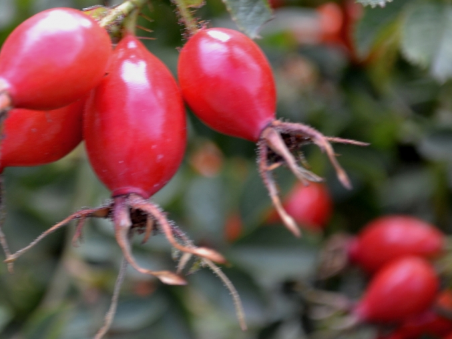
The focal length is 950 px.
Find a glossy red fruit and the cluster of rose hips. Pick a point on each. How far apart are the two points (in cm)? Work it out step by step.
Glossy red fruit: pixel (135, 123), depth ~ 12.5 cm
Cluster of rose hips: pixel (116, 121), depth ~ 12.6 cm
Gap across the image ~ 0.3 cm
Depth gap = 12.6 - 12.5 = 0.1 cm
Total distance = sqrt(gap across the image**2 + depth gap**2) = sqrt(0.3**2 + 0.1**2) = 0.3 cm
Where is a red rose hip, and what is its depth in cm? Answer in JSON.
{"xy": [248, 105], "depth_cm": 12.7}
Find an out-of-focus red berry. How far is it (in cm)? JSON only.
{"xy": [394, 241], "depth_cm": 20.9}
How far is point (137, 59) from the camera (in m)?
0.130
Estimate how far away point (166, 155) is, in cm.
12.7
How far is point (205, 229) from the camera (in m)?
0.202
